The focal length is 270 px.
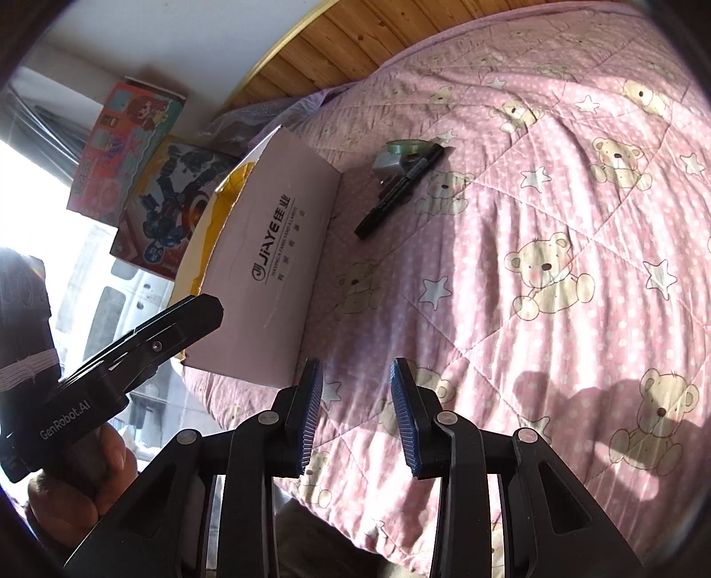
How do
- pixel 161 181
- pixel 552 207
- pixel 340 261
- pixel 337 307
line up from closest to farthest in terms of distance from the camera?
pixel 552 207
pixel 337 307
pixel 340 261
pixel 161 181

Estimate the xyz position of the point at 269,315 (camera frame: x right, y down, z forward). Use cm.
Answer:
(-8.3, 2.1, 26.4)

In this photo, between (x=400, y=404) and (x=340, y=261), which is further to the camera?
(x=340, y=261)

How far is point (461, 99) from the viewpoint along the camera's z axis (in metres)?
0.267

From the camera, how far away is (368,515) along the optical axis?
15.8cm

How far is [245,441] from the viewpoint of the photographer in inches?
2.61

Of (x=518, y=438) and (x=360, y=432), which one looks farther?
(x=360, y=432)

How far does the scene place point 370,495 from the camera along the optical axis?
167mm

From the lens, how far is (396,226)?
0.261 m

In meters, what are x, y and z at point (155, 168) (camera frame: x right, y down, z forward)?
(-0.637, -0.408, 0.648)

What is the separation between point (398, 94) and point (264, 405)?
522 mm

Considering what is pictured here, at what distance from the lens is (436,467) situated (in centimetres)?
6.6

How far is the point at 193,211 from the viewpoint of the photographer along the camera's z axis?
71.8cm

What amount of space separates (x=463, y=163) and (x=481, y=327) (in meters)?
0.165

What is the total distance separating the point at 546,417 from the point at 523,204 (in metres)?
0.154

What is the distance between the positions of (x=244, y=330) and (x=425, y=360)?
6.36 inches

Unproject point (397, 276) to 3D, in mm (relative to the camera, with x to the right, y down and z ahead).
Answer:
(39, -16, 237)

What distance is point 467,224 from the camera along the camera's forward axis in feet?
0.675

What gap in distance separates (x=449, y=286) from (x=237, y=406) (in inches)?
12.42

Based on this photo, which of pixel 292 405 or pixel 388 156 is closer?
pixel 292 405

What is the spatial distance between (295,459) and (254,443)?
0.041 feet

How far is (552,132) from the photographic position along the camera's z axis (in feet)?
0.550

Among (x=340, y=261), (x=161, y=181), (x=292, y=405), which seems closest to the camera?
(x=292, y=405)
